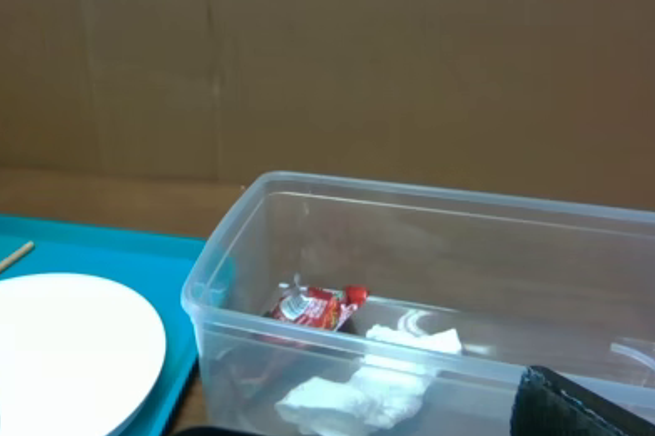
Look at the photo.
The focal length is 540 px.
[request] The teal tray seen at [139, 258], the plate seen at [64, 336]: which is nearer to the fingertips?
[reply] Closer one's the plate.
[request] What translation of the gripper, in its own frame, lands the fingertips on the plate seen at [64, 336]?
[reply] In the tool frame, the offset from the fingertips to the plate seen at [64, 336] is 13.2 cm to the left, 17.6 cm down and 22.9 cm forward.
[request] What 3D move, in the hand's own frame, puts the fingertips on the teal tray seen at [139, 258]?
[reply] You'd move 10.2 cm to the left, 18.2 cm down and 34.6 cm forward.
